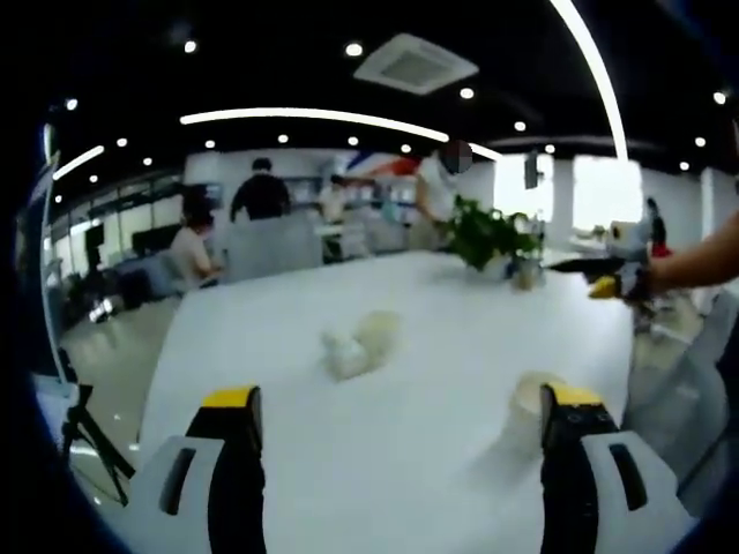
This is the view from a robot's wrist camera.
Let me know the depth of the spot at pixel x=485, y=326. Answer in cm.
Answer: Around 56.3 centimetres.
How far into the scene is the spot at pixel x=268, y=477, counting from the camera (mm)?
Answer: That's 191 millimetres.
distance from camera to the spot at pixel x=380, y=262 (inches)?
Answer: 47.9 inches, roughly.
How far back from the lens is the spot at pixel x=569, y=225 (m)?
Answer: Depth: 4.362 metres.
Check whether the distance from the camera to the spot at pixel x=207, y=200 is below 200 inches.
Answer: yes
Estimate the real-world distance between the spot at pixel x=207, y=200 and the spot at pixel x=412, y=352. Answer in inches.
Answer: Somewhere around 115.2 inches.
